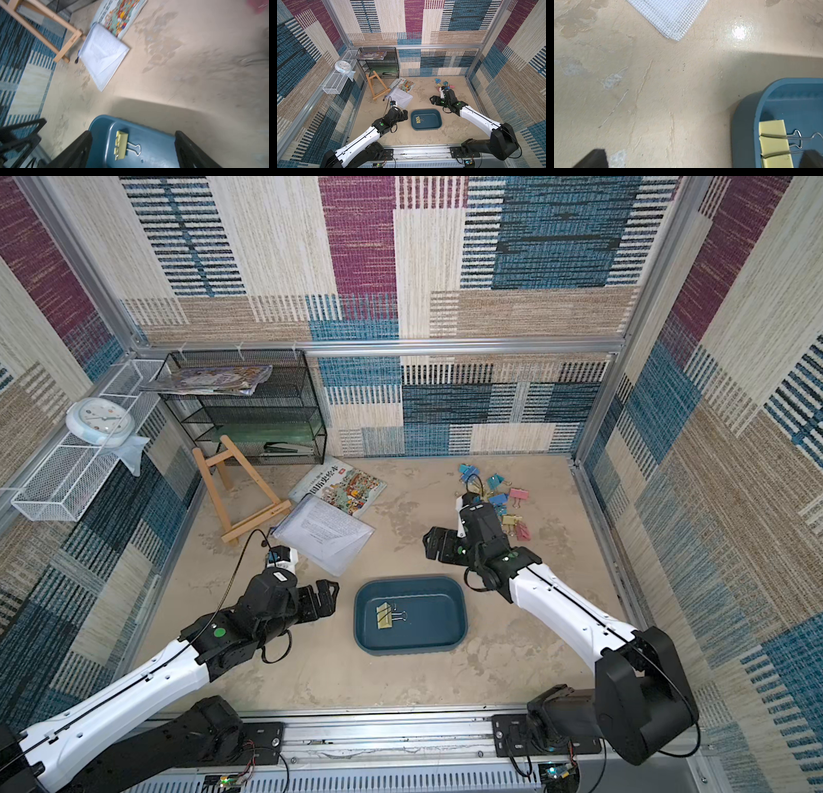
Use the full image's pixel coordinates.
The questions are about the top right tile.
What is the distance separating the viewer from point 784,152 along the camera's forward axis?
23.5cm

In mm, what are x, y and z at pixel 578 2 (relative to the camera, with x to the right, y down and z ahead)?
(-112, -79, 210)

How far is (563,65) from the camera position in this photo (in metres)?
0.203

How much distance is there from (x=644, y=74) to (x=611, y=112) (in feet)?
0.148

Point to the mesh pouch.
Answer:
(676, 9)

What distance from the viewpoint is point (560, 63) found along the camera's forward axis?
20.2cm

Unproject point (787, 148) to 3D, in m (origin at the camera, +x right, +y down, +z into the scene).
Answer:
(0.111, 0.065, 0.233)

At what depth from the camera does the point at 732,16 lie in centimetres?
26.2

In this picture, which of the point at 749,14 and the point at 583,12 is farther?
the point at 749,14

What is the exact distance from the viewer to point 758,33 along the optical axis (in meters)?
0.271

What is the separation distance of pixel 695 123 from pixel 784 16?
0.664ft

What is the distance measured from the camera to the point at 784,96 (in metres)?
0.266

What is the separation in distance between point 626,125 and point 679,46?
9.4 centimetres

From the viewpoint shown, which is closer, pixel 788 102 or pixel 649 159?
pixel 649 159

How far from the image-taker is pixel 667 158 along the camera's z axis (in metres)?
0.222

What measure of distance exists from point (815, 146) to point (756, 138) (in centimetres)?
15.2

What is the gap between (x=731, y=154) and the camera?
240mm
